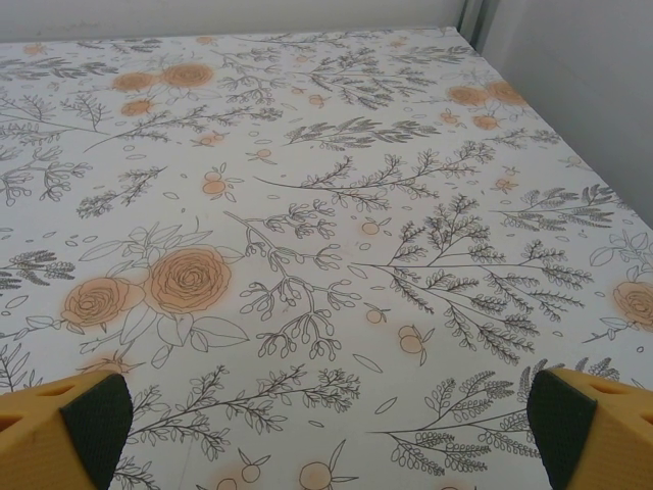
Is the camera more than 53 cm away from the point at <590, 210>?

No

Please give distance of the point at <166, 342> from the point at <569, 391>. (in centimeters) Number only.

14.9

depth from camera for the point at <22, 325>
(in centimeters) Number only.

17.2

Tell me the distance from the viewpoint to the point at <459, 148>. (in centimeters) Number only.

27.5

farther from camera: the point at <437, 218> or the point at <487, 88>?

point at <487, 88>

